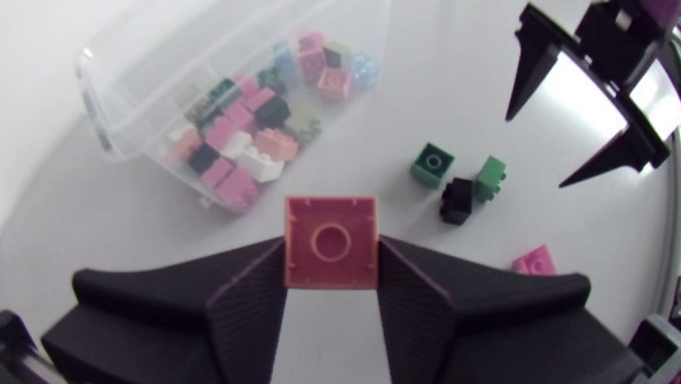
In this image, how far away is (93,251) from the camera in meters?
0.275

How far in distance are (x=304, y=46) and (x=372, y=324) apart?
8.69 inches

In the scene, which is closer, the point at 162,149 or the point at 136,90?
the point at 162,149

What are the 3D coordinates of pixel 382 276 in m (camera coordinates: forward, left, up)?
(0.094, -0.014, -0.028)

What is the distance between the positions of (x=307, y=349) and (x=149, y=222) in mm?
220

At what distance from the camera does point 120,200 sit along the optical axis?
0.993 ft

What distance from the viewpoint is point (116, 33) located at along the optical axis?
18.7 centimetres

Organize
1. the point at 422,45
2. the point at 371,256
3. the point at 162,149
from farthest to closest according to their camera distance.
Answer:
the point at 422,45 > the point at 162,149 > the point at 371,256

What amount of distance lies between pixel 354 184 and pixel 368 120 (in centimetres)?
8.0

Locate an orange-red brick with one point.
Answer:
(332,240)

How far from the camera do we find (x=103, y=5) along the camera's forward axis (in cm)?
30.9

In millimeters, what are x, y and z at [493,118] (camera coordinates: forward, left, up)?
(303, -179, 81)

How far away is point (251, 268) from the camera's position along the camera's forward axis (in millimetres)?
66

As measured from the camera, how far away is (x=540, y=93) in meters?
0.313

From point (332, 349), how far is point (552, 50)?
29.7 centimetres

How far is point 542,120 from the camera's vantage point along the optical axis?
0.295 m

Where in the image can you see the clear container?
[121, 94]

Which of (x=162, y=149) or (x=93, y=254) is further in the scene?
(x=93, y=254)

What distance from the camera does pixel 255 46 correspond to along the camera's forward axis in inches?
5.50
